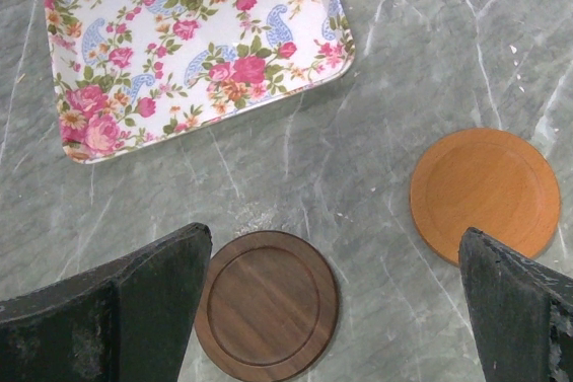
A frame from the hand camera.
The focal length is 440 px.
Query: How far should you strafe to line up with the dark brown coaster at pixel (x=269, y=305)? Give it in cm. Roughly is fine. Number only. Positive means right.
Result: -4
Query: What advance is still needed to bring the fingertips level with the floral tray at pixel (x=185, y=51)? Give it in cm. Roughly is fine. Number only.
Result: 20
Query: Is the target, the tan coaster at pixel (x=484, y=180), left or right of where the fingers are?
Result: right
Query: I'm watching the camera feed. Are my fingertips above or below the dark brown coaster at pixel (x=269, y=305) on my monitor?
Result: Above
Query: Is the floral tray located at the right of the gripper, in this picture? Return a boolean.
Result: False
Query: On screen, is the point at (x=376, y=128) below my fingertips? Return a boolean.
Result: False
